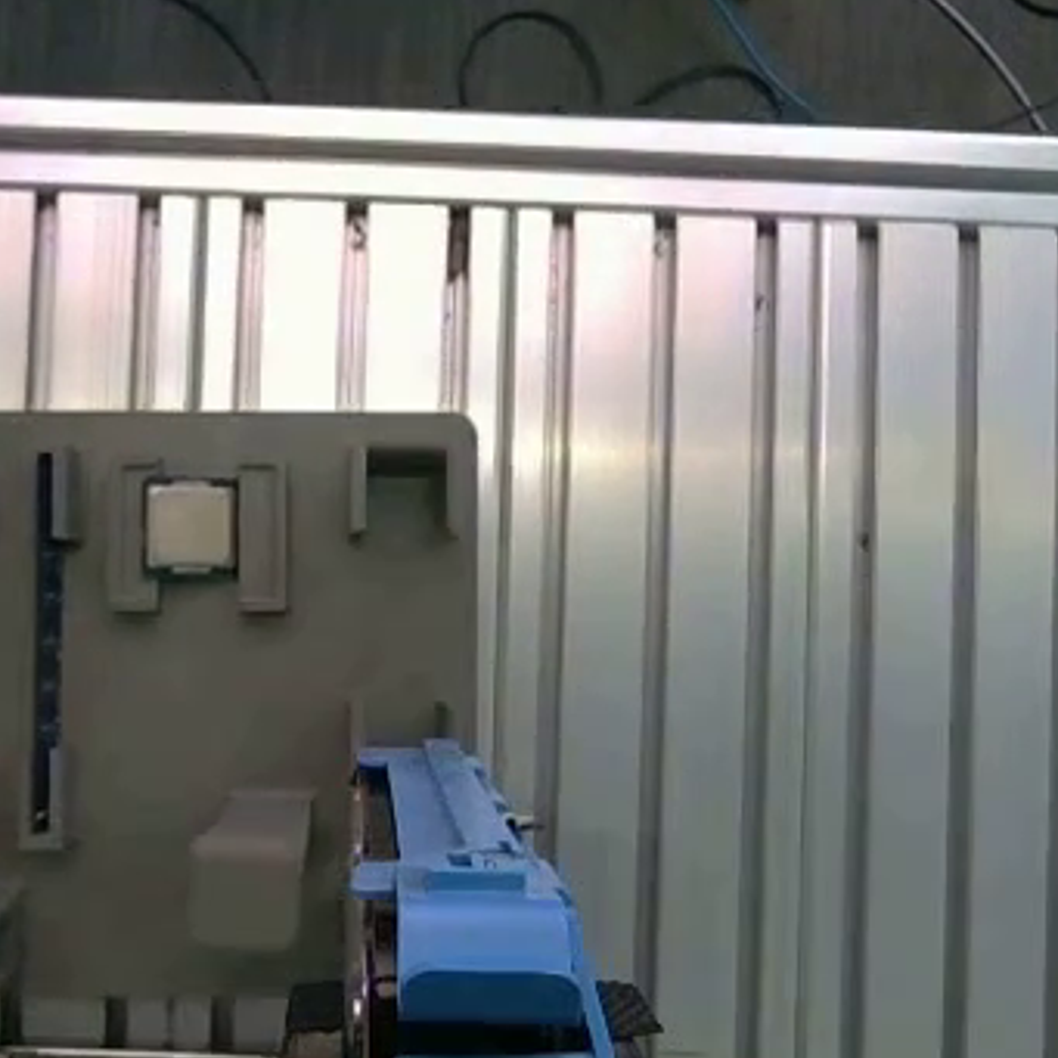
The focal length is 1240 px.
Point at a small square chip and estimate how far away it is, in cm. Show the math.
Pixel: (193, 525)
Endpoints: (189, 479), (189, 575)
Apparent size = 575 - 479 = 96 px
Actual size ≈ 3.5 cm
Distance from the camera = focal length * actual size / apparent size = 1240 * 3.5 / 96 = 45.2 cm
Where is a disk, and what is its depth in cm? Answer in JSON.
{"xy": [466, 1034], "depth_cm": 12.3}
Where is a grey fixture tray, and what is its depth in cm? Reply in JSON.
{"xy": [206, 708], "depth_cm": 45.8}
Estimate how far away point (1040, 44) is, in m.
1.346
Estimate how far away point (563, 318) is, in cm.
48.0
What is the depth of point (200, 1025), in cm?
45.8
